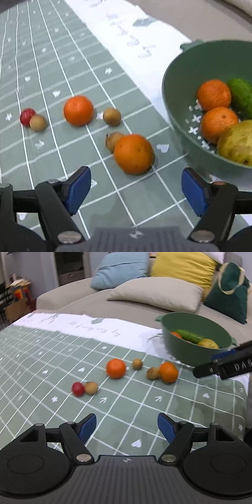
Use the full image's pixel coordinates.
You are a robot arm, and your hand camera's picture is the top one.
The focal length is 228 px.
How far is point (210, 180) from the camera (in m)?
0.238
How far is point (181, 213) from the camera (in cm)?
21.7
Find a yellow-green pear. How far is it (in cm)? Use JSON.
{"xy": [246, 144], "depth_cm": 18.6}
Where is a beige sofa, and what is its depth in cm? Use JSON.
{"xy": [201, 14], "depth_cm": 49.6}
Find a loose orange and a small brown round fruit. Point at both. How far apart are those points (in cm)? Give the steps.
Loose orange: at (134, 155), depth ≈ 23.5 cm
Small brown round fruit: at (111, 141), depth ≈ 26.3 cm
Difference across the image ≈ 2.9 cm
Depth difference = 26.3 − 23.5 = 2.8 cm
Straight-line distance = √(difference across the image² + depth difference²) = √(2.9² + 2.8²) = 4.0 cm
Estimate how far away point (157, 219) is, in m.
0.216
